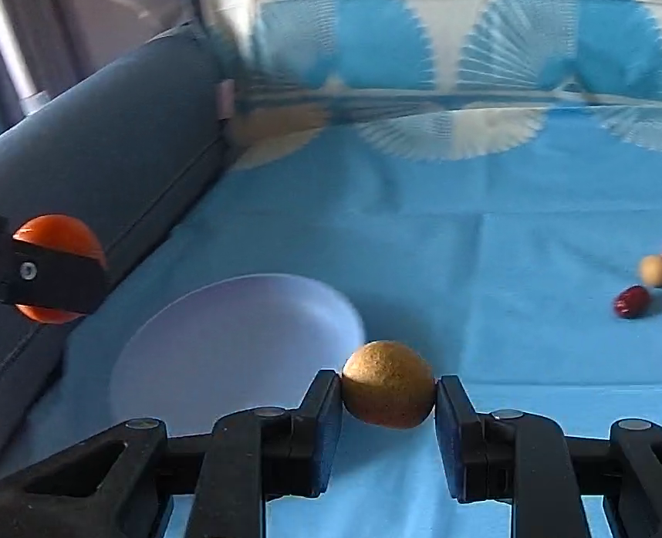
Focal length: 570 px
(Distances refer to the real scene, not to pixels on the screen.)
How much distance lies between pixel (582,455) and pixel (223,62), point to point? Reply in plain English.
approx 30.6 inches

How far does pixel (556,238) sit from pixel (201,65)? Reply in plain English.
About 20.4 inches, straight-line.

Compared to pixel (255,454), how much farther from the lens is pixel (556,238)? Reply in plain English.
Pixel (556,238) is farther by 15.9 inches.

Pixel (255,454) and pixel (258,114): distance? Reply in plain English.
Looks like 29.3 inches.

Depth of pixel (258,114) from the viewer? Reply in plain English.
About 30.8 inches.

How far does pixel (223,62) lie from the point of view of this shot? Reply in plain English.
The depth is 30.1 inches.

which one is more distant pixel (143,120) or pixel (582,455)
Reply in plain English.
Pixel (143,120), I'd say.

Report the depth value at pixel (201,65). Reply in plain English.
About 29.1 inches from the camera.

